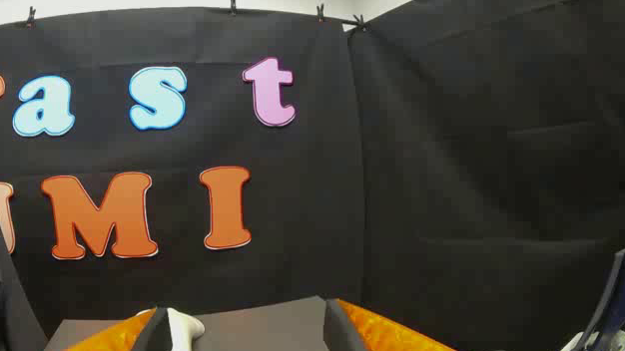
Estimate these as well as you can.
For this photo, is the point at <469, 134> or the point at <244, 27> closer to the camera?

The point at <469, 134>

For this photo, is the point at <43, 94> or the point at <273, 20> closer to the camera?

The point at <43, 94>

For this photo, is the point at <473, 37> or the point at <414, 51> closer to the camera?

The point at <473, 37>

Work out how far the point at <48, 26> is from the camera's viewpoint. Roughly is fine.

Approx. 74 cm

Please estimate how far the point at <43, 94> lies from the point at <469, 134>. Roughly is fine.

Approx. 142 cm

